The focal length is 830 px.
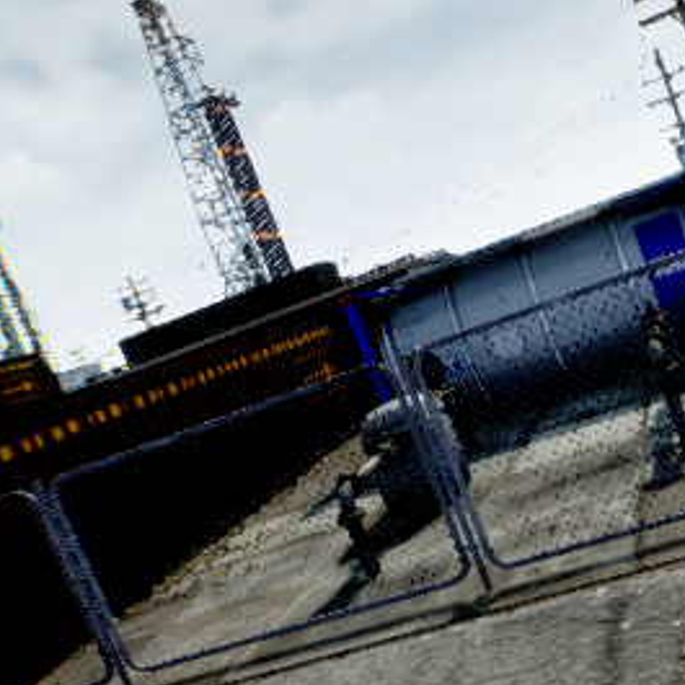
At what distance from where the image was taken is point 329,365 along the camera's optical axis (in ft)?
64.7

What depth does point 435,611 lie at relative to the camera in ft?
23.0

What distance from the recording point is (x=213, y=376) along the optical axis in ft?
50.7

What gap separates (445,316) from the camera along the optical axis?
1470 centimetres

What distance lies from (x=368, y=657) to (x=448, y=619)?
1.55m

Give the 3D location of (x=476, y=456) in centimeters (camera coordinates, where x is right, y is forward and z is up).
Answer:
(209, 1236, -174)

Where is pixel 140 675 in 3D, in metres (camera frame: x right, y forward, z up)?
(-1.92, 8.79, -3.36)

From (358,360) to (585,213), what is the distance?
12.7m

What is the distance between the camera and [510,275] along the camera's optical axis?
46.8ft

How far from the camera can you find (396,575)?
8425mm

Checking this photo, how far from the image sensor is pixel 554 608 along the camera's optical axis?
4833mm

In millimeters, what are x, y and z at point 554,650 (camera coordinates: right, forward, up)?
(1166, 4328, -1688)

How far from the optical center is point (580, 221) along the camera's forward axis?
1408cm

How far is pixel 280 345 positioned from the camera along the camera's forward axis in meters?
18.0
